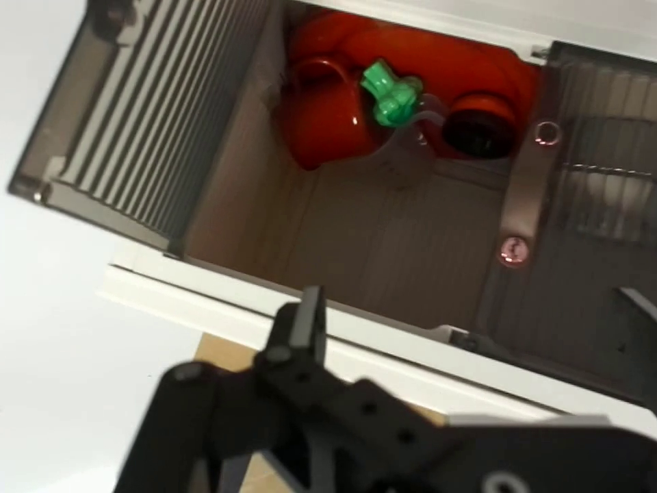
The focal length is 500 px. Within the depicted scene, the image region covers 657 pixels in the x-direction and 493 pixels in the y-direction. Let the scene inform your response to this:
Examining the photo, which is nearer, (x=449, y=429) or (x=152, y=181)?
(x=449, y=429)

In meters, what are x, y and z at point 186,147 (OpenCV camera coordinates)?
(-0.087, -0.061, 0.318)

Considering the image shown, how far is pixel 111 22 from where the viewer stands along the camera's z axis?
0.806 feet

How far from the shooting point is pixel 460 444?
3.15 inches

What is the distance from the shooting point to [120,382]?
63.3cm

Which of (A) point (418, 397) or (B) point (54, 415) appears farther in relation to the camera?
(B) point (54, 415)

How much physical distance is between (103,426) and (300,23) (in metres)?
0.516

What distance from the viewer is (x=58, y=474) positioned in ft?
2.062

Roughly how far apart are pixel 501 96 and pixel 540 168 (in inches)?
6.31

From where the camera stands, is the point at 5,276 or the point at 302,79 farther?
the point at 5,276

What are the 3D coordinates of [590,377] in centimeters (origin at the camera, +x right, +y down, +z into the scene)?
(15.8, 7.9, 29.2)

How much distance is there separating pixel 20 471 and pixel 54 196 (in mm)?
549

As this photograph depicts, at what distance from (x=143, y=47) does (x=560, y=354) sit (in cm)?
29.2

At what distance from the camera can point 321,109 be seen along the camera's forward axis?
1.542 ft

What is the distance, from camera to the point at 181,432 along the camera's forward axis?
94 mm

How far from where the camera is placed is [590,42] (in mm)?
308

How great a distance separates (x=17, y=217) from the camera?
68.8 centimetres

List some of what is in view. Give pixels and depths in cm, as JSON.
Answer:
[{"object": "red mug", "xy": [324, 127], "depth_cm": 47.5}]
